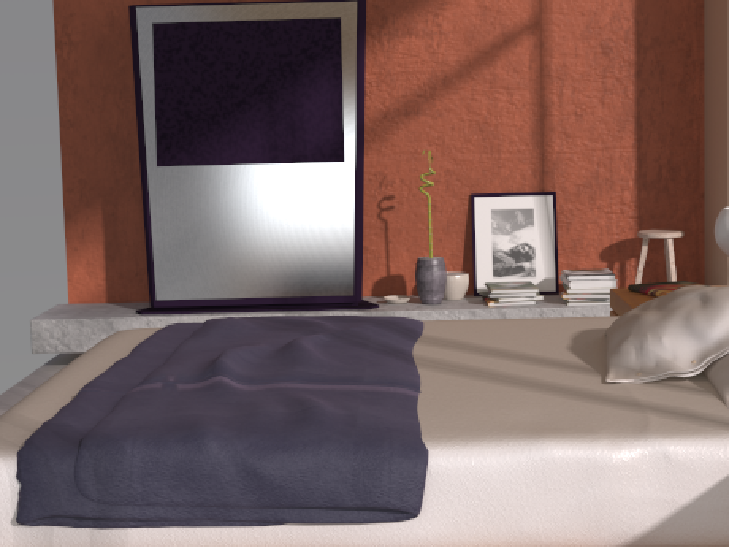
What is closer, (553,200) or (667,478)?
(667,478)

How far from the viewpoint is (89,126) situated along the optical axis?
25.1ft

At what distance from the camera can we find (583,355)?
4.03 m

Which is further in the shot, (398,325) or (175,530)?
(398,325)

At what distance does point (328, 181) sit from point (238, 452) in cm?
427

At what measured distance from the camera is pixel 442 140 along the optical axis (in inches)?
299

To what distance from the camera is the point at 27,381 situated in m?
6.98

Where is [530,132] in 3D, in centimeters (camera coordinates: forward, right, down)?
(758, 90, -76)

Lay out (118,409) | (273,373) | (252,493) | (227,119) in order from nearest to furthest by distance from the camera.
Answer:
(252,493)
(118,409)
(273,373)
(227,119)

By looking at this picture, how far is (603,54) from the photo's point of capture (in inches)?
296

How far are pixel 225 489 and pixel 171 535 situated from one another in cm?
17

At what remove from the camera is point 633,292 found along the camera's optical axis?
5386mm

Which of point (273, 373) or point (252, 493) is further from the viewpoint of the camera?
point (273, 373)

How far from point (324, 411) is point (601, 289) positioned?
13.6ft

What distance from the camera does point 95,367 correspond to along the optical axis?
4094mm

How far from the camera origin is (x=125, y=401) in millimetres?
3429

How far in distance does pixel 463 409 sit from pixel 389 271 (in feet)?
14.3

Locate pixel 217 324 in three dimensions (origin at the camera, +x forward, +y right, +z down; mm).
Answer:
(4520, -471, 163)

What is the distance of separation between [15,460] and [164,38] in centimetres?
441

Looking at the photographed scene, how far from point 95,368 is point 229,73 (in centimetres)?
338

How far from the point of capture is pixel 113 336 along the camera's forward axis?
4.66 meters

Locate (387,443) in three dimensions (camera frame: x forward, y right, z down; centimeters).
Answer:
(304, 5, 37)

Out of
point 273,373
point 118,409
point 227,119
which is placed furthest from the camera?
point 227,119
